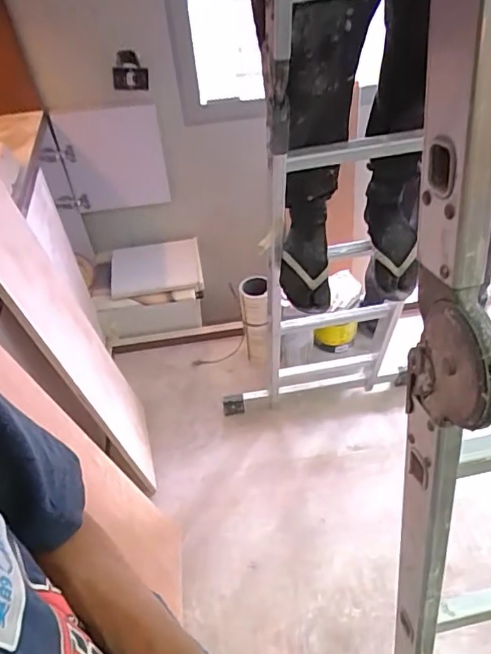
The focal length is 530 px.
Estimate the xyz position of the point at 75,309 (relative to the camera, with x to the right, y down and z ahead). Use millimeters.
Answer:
(-470, -47, 1488)

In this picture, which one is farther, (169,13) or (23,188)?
(169,13)

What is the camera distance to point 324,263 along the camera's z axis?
3.825 feet

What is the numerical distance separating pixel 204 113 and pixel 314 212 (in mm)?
1012

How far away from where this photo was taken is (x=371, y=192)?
1.206 m

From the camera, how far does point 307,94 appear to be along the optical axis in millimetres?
880

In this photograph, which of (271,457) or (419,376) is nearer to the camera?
(419,376)

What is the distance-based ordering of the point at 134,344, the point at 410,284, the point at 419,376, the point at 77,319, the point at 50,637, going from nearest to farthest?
1. the point at 50,637
2. the point at 419,376
3. the point at 410,284
4. the point at 77,319
5. the point at 134,344

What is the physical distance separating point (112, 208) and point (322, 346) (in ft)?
3.240

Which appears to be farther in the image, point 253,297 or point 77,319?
point 253,297

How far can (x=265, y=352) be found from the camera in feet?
6.740

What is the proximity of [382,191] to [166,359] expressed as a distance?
4.125 feet

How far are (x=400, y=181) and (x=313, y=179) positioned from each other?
0.606 ft

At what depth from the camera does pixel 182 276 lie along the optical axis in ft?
7.204

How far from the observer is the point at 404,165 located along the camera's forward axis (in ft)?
3.425

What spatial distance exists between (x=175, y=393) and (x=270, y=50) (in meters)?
1.327

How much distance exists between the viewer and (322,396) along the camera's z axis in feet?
6.016

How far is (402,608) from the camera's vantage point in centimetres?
61.4

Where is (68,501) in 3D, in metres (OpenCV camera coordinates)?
(-0.126, 0.125, 0.370)

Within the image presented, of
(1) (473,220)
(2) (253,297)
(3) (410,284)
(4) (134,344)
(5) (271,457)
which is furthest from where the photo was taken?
(4) (134,344)

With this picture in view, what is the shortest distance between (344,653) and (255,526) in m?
0.409

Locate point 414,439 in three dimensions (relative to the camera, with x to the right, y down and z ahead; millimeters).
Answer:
(159, 106, 487)

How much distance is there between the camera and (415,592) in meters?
0.574
